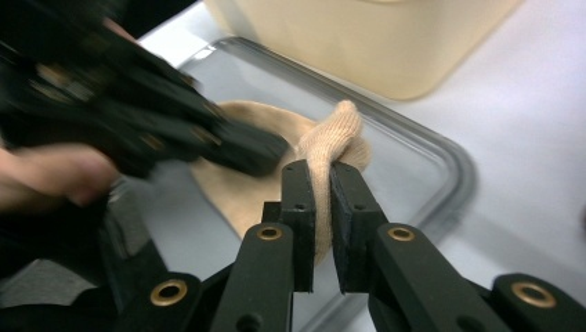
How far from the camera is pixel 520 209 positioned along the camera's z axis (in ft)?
0.470

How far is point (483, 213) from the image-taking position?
0.484 feet

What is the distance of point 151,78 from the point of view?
155mm

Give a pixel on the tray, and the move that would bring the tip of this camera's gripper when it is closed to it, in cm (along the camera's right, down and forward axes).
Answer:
[444,172], offset (7.5, -0.3, 5.2)

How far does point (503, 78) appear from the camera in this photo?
0.627 feet

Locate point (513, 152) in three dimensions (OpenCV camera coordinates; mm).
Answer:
(119, -7, 160)

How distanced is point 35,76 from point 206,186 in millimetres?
107

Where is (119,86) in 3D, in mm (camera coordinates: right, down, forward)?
(-86, -40, 149)

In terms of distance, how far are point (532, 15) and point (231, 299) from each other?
28.0cm

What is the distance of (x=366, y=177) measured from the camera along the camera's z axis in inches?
7.03

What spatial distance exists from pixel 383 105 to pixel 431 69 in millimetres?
36

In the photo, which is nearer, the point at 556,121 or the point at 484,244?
the point at 484,244

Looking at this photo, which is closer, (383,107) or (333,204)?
(333,204)

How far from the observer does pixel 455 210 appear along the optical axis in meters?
0.150

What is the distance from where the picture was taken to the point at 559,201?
140mm

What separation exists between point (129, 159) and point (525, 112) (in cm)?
21.3

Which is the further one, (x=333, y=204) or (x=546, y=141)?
(x=546, y=141)

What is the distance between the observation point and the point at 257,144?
0.148m
